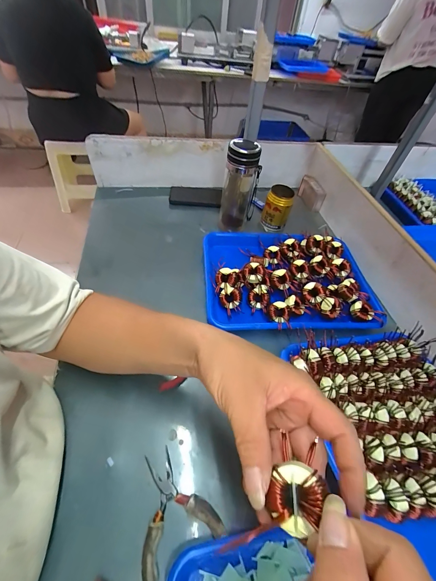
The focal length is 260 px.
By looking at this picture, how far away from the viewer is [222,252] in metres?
0.559

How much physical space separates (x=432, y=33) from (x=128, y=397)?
2.644 metres

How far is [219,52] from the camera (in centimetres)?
207.7

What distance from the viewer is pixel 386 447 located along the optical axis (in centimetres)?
31.3

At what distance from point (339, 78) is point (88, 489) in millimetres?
2993

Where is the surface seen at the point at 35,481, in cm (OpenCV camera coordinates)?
(-19.2, 20.0, 27.4)

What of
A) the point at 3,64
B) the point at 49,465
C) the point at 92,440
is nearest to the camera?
the point at 49,465

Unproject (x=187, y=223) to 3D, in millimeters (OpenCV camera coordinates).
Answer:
(-78, -170, 663)

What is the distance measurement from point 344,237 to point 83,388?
60.9cm

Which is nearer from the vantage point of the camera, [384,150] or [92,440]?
[92,440]

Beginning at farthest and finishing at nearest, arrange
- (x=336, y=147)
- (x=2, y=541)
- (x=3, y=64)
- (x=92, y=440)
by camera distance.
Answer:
(x=3, y=64) > (x=336, y=147) > (x=92, y=440) > (x=2, y=541)

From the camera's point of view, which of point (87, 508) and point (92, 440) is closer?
point (87, 508)

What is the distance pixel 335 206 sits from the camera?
64.0cm

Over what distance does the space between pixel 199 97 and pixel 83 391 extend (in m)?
2.737

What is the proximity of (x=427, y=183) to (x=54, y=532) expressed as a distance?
1247mm

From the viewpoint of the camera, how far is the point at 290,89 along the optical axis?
2247 millimetres

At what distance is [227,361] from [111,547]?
25.4cm

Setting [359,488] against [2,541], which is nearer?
[359,488]

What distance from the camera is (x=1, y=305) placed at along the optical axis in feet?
0.846

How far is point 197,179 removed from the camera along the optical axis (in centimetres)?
74.5

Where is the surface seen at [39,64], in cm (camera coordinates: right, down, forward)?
(-97.6, -123.9, 143.2)

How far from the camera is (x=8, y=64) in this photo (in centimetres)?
139.6

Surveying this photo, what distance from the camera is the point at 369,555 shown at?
0.428 feet
